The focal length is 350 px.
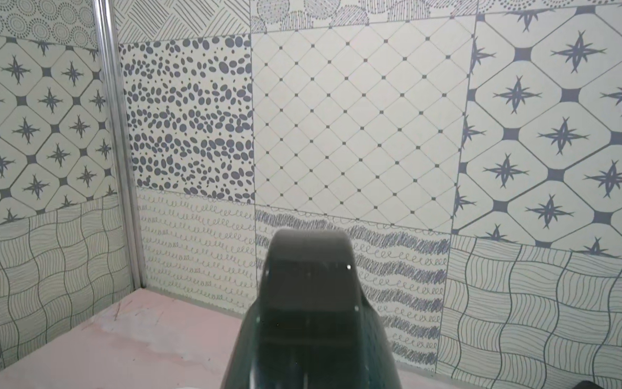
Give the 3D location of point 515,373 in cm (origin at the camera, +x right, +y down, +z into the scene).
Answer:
(37.1, 30.4, 65.1)

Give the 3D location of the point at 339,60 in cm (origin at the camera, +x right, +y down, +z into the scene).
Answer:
(5.0, -23.1, 65.7)

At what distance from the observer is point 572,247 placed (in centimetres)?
57.7

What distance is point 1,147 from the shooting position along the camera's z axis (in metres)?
0.67

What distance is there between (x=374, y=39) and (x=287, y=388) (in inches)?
25.17

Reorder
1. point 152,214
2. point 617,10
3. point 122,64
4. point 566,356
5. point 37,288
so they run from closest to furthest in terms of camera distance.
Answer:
point 617,10 → point 566,356 → point 37,288 → point 122,64 → point 152,214

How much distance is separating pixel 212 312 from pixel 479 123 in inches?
27.56

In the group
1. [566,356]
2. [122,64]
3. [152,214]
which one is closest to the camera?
[566,356]

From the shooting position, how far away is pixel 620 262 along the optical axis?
1.827 feet

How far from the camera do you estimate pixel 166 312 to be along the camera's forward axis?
0.85m

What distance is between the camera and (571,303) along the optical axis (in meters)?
0.59

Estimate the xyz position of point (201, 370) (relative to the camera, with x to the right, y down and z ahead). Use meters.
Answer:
(-0.217, 0.322, 0.678)

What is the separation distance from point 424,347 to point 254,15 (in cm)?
70.4

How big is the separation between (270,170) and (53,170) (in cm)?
48.9

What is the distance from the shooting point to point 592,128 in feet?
1.76

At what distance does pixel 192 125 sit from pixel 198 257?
0.32 m

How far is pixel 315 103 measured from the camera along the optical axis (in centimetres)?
69.0

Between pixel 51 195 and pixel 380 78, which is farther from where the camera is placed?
pixel 51 195

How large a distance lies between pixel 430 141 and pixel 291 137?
0.885 ft

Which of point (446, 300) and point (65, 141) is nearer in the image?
point (446, 300)

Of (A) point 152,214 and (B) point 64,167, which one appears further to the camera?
(A) point 152,214

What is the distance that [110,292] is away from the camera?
92.8cm

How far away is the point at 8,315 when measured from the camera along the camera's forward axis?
706mm
